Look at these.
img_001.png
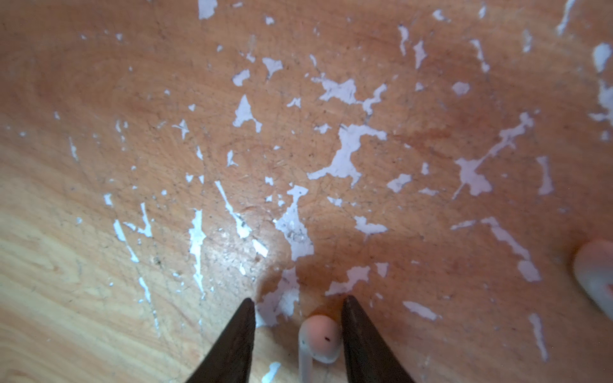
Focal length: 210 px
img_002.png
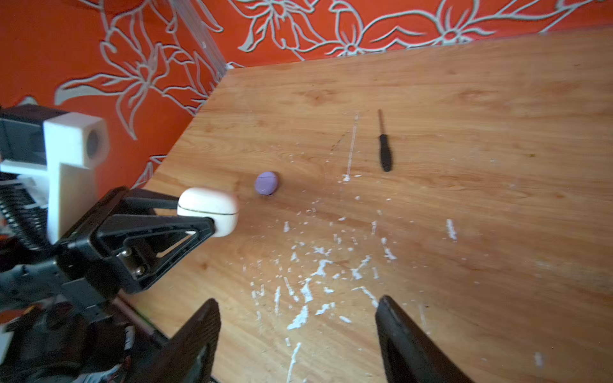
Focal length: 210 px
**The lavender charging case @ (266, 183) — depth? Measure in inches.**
~17.3 inches.

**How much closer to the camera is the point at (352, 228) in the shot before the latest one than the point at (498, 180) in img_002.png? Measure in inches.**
8.5 inches.

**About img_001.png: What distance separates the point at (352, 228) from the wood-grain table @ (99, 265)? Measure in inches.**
~5.2 inches.

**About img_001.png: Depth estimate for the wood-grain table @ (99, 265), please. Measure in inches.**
~4.4 inches.

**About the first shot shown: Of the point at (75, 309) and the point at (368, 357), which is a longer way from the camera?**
The point at (75, 309).

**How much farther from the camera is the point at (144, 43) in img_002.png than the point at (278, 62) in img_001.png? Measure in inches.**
20.6 inches.

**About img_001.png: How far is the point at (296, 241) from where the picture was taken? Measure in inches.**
~3.9 inches.

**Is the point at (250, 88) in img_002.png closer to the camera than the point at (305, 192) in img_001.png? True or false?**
False.

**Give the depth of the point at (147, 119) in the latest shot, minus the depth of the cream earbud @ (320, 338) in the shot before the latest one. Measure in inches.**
22.2 inches.

